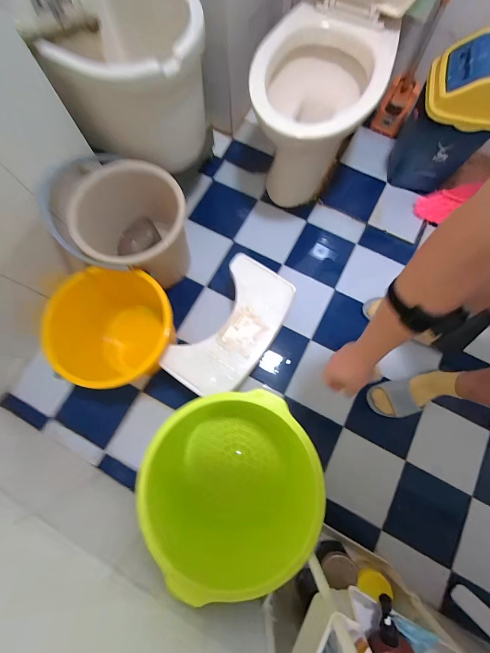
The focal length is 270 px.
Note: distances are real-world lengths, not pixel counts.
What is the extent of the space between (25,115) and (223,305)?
2.163 ft

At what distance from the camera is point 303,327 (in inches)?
36.68

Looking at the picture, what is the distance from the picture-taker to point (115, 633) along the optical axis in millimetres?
436

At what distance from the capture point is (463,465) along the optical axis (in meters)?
1.03

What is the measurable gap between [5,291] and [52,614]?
2.321ft

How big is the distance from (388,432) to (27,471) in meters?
0.99

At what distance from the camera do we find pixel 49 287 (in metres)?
0.78

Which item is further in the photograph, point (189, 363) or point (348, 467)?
point (348, 467)

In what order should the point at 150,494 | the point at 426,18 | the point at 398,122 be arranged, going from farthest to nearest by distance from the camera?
the point at 398,122, the point at 426,18, the point at 150,494

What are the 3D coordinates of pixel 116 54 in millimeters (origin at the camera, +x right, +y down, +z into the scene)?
(-348, -738, 745)

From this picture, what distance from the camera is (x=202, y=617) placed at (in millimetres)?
527

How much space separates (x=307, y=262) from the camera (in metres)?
1.08

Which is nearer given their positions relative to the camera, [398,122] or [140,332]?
[140,332]

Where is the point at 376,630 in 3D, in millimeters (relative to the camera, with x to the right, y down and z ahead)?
(216, 498, 448)

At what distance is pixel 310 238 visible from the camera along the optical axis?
3.470ft

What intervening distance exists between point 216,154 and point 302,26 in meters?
0.44

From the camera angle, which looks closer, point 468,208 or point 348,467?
point 468,208

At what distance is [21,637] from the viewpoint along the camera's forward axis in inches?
16.92

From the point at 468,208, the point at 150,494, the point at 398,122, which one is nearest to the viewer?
the point at 468,208

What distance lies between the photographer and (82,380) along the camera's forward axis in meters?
0.65

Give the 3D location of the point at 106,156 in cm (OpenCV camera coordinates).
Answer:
(-37.4, -45.9, 74.0)

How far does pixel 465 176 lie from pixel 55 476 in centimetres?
176.1

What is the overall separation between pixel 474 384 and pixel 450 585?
55.7cm
